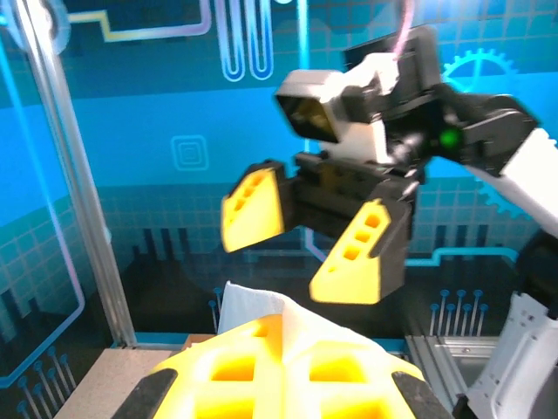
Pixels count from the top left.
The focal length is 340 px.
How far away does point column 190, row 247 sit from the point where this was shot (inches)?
31.4
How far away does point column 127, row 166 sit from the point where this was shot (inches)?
28.8
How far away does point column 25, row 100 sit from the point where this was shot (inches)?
24.6
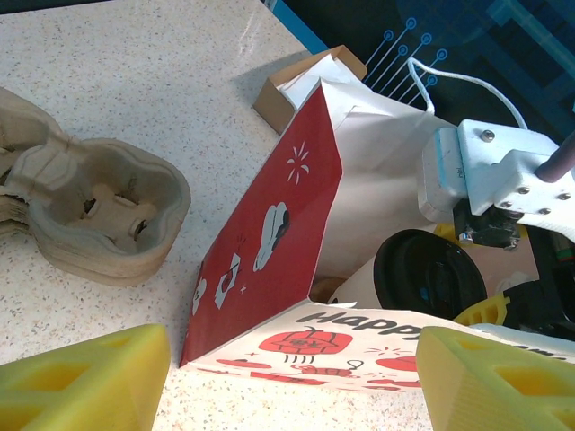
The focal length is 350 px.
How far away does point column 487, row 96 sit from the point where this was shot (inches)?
22.0
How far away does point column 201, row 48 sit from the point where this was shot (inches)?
20.7
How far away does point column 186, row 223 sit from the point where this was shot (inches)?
15.2
